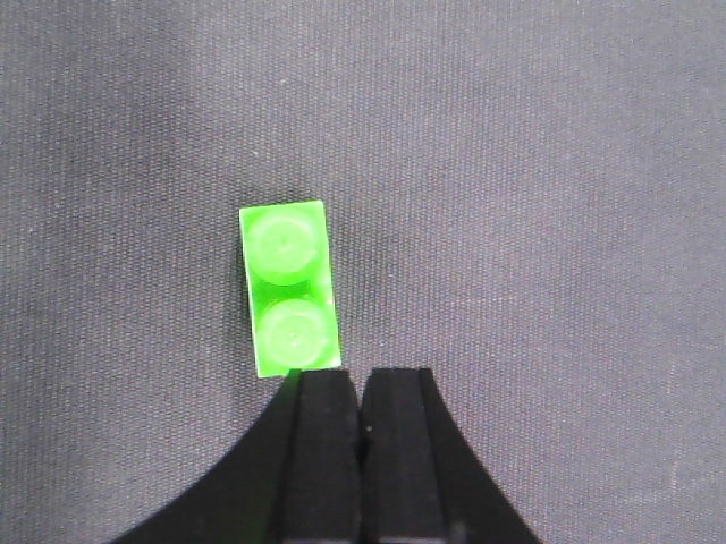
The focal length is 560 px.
From the camera, how far is the point at (42,204)? Use centimeters. Leave out the unit.
Answer:
19.9
From the camera, how far is the point at (541,461)? Use centimeters. Leave out the unit.
Answer:
24.8
From the camera, how far is the point at (689,74)? Use centimeters. Leave out the unit.
Answer:
24.6
From the camera, how far is the point at (287,256)? Use centimeters. Leave out the unit.
Answer:
19.2
From the camera, how far is the point at (186,104)? Use centimeters. Leave out the unit.
Answer:
22.7
From the camera, how far is the point at (644,155)? Use centimeters. Leave out the unit.
Answer:
24.5
